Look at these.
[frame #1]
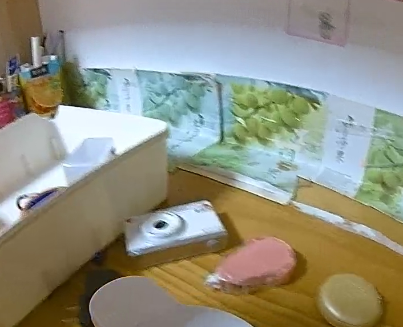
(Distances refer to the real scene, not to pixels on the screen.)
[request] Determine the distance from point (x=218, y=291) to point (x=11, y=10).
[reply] The real-world distance between point (x=218, y=291) and point (x=11, y=10) is approximately 68cm.
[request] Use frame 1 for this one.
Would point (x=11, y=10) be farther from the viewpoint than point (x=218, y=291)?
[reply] Yep.
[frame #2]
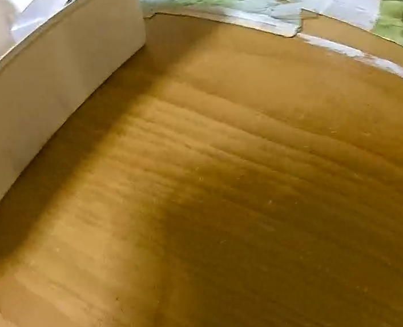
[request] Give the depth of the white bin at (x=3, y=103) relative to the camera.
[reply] In camera coordinates, the white bin at (x=3, y=103) has a depth of 21cm.
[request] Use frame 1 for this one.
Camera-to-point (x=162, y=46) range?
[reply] Point (x=162, y=46) appears at a camera distance of 50cm.
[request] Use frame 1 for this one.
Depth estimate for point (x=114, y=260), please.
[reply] The estimated depth of point (x=114, y=260) from the camera is 32cm.
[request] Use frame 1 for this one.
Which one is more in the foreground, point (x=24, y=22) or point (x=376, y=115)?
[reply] Measured from the camera, the closer of point (x=24, y=22) and point (x=376, y=115) is point (x=376, y=115).
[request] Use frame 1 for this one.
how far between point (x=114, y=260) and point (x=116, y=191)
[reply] A string stretched from point (x=114, y=260) to point (x=116, y=191) would measure 7cm.
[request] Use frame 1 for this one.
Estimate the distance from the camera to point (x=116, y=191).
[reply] The depth of point (x=116, y=191) is 32cm.
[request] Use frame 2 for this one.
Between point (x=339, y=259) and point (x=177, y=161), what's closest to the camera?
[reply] In the depth comparison of point (x=339, y=259) and point (x=177, y=161), the closer one is point (x=339, y=259).
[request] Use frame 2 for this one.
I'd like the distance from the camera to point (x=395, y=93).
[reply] Point (x=395, y=93) is at a depth of 26cm.
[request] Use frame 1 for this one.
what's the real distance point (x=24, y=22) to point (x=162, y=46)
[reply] Taking depth into account, point (x=24, y=22) and point (x=162, y=46) are 36cm apart.
